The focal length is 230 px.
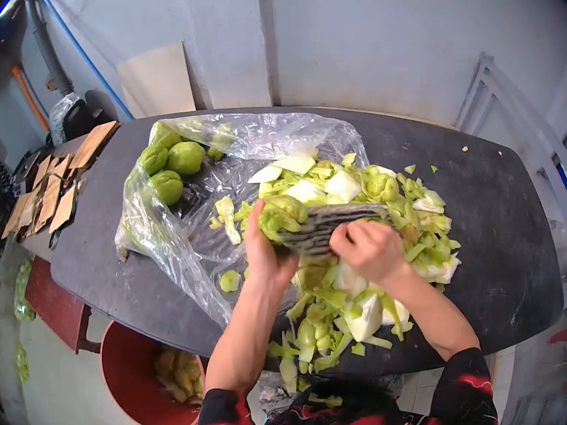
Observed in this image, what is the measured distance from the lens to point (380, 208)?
377mm

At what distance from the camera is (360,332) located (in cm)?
34.1

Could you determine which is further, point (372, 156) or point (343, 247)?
point (372, 156)

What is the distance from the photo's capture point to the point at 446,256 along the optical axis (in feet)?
1.304

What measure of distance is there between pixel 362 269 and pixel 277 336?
212mm

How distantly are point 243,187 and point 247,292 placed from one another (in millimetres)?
314

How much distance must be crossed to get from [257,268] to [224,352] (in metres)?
0.148

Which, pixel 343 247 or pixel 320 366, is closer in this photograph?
pixel 343 247

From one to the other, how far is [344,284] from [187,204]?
41.4cm

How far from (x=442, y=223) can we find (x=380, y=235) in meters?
0.283

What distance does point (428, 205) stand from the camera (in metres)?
0.461

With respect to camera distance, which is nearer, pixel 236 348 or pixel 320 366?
pixel 236 348

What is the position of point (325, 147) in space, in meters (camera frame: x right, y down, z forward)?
(0.114, -0.176, 0.590)

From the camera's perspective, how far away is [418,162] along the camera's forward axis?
56.0cm

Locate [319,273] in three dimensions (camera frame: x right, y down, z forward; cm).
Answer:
(6.2, 10.7, 38.7)

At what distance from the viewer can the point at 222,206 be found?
0.519 m

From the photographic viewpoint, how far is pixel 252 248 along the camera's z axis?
0.300 meters

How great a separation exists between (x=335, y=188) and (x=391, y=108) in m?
1.249

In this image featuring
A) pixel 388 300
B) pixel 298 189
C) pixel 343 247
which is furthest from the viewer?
pixel 298 189

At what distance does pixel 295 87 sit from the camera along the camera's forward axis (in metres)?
1.360

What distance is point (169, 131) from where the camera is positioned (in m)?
0.519

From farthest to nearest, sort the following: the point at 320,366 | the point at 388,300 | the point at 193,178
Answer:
the point at 193,178, the point at 388,300, the point at 320,366

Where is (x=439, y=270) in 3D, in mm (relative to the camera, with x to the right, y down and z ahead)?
(322, 120, 380)
